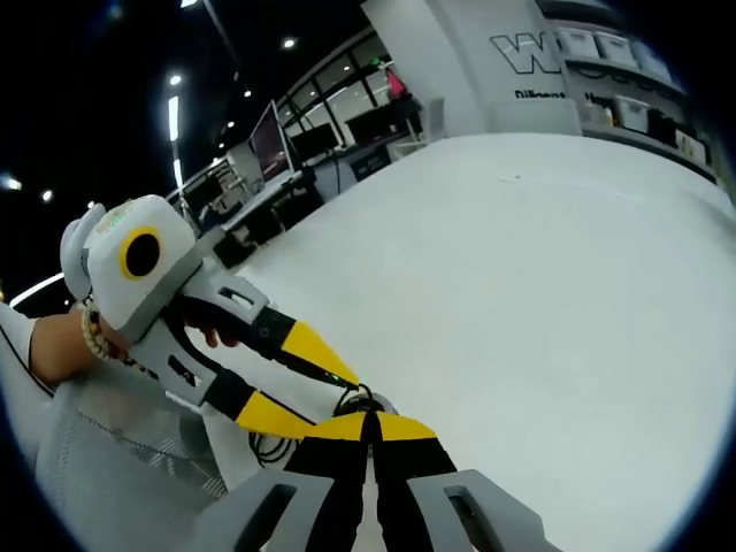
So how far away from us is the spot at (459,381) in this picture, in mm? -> Its depth is about 149 millimetres.
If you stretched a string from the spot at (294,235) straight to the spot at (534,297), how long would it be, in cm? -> Close to 48.5 centimetres.
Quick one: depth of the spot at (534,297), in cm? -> 17.0 centimetres or so.
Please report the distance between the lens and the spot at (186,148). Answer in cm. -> 285.5 centimetres from the camera.
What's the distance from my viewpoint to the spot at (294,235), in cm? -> Around 52.1 centimetres.
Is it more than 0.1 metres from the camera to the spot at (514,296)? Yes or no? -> yes
